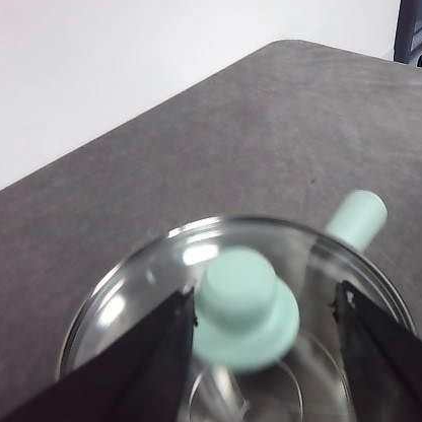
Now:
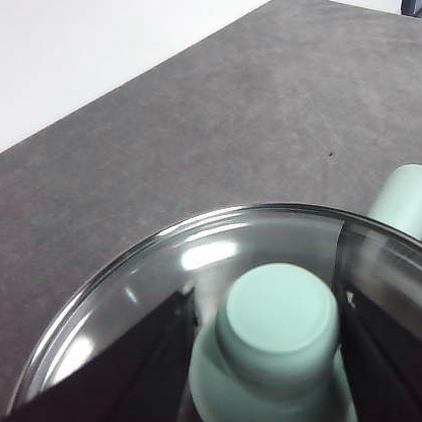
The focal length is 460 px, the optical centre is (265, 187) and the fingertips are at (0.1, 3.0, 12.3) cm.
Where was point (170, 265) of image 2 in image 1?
[175, 260]
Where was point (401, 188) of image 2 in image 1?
[351, 209]
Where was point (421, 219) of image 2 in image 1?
[364, 234]
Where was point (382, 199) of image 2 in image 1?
[336, 218]
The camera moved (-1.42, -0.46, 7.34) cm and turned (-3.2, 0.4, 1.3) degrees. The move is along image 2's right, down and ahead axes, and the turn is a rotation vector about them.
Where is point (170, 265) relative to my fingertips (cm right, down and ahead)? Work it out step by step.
Match in image 1: (175, 260)
Lens distortion: small
Without the rotation = (175, 260) rotated by (3.2, -0.4, -1.3) degrees = (174, 236)
Shift in y = 236 − 265 = -29 px
Pixels from centre = 236 − 187 = 49 px
Depth = (focal length × move down − pixels from centre × move ahead) ÷ shift = (460 × (-0.46) − 49 × 7.34) ÷ (-29) = (-211.6 − 359.66) ÷ (-29) = -571.26 ÷ (-29) = 19.7 cm
Right of the camera = (x − centre x) × depth ÷ focal length = (170 − 265) × 19.7 ÷ 460 = -4.1 cm
Down from the camera = (y − centre y) × depth ÷ focal length = (265 − 187) × 19.7 ÷ 460 = 3.3 cm
From the fingertips = (right, down, depth) − fingertips = (-4.1, 3.3, 19.7) − (0.1, 3.0, 12.3) = (-4.2, 0.3, 7.4) cm
Between the fingers? no
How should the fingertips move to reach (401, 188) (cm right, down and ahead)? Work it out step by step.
Match in image 1: (351, 209)
Lens distortion: small
Without the rotation = (351, 209) rotated by (3.2, -0.4, -1.3) degrees = (348, 181)
Shift in x = 348 − 401 = -53 px
Pixels from centre = 348 − 265 = 83 px
Depth = (focal length × move right − pixels from centre × move ahead) ÷ shift = (460 × (-1.42) − 83 × 7.34) ÷ (-53) = (-653.2 − 609.22) ÷ (-53) = -1262.42 ÷ (-53) = 23.8 cm
Right of the camera = (x − centre x) × depth ÷ focal length = (401 − 265) × 23.8 ÷ 460 = 7.0 cm
Down from the camera = (y − centre y) × depth ÷ focal length = (188 − 187) × 23.8 ÷ 460 = 0.1 cm
From the fingertips = (right, down, depth) − fingertips = (7.0, 0.1, 23.8) − (0.1, 3.0, 12.3) = (6.9, -2.9, 11.5) cm
Between the fingers? no
